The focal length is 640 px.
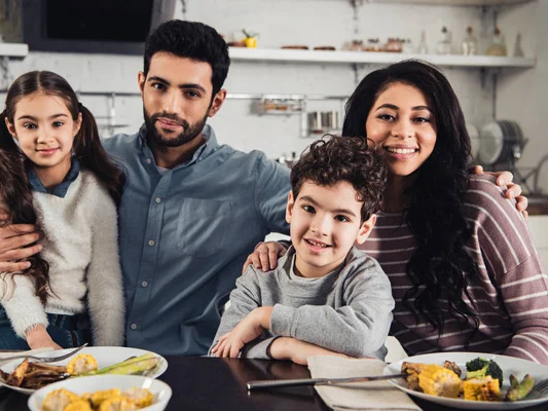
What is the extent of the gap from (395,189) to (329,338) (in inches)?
25.0

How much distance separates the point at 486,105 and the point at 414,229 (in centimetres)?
357

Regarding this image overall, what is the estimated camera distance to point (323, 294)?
4.37ft

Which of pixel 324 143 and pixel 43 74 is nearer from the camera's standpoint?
pixel 324 143

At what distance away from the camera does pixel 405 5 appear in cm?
459

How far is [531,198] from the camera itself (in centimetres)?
417

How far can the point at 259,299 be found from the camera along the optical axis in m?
1.39

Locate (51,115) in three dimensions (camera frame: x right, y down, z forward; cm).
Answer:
(-58, -24, 166)

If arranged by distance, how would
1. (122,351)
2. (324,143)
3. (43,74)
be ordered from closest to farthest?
(122,351)
(324,143)
(43,74)

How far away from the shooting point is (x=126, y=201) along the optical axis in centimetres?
188

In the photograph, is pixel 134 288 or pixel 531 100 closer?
pixel 134 288

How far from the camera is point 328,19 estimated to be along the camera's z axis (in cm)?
445

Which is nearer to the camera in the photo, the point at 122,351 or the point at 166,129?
the point at 122,351

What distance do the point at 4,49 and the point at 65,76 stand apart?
458 mm

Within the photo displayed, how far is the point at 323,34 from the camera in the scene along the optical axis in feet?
14.6

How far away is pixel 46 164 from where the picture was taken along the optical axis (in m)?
1.69

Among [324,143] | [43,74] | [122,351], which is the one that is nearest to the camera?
[122,351]

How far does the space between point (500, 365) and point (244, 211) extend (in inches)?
39.4

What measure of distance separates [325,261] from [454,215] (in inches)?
16.3

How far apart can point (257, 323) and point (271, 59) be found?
3.07 meters

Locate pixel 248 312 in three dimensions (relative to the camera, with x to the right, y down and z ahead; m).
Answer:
(-0.05, 0.23, 1.35)

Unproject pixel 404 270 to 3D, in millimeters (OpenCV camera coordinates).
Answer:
(323, 162, 1588)

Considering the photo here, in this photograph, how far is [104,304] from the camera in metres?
1.71
